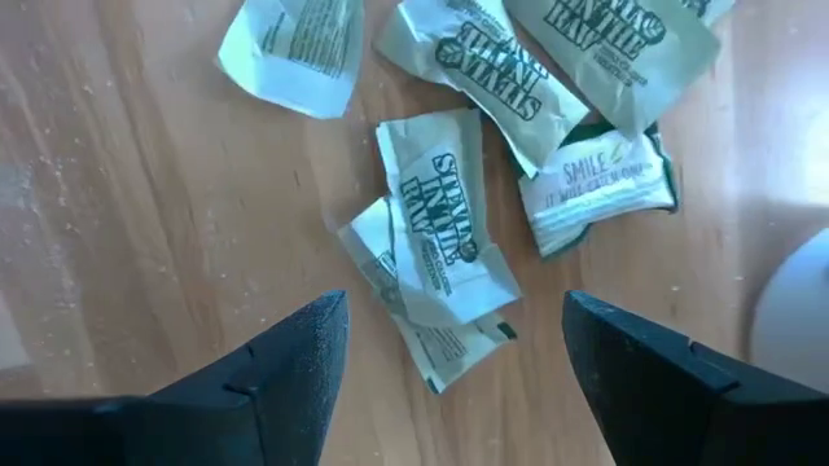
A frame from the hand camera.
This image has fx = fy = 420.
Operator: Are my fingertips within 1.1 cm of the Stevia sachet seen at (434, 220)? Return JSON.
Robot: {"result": false}
